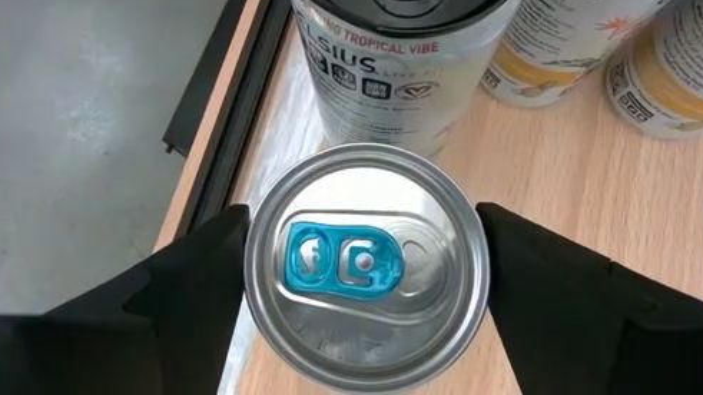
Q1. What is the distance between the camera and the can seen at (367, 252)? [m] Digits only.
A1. 0.099

